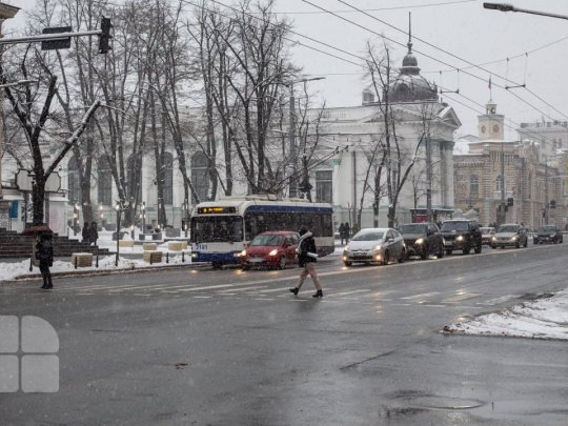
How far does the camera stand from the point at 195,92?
188 feet

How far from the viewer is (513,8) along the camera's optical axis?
2286 centimetres

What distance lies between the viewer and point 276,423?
7.71 metres

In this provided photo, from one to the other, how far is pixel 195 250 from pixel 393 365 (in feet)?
93.1

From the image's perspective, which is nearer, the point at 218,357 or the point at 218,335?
the point at 218,357

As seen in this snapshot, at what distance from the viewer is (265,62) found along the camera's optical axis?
156 feet

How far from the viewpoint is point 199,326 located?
1500cm

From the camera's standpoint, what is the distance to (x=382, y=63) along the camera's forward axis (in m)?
62.0

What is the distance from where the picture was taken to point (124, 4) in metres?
53.4

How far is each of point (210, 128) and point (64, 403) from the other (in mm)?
47714

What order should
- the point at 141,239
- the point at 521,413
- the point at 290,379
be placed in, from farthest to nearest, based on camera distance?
the point at 141,239 > the point at 290,379 > the point at 521,413

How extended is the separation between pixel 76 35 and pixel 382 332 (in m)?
12.7

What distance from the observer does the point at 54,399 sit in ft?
28.5

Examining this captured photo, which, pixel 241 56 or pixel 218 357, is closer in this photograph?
pixel 218 357

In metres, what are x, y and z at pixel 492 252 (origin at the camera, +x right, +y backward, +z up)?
(12.35, -52.69, -2.36)

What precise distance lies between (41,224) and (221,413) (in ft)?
84.2

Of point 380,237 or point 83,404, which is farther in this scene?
point 380,237

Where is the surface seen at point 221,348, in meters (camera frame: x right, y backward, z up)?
(-0.87, -12.34, -1.88)

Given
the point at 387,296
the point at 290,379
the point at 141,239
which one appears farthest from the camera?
the point at 141,239

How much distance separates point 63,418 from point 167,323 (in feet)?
24.9

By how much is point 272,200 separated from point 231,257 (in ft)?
15.6

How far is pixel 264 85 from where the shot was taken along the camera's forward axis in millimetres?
47909

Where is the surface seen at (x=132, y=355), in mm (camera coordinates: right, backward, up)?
(-1988, -11661, -1857)
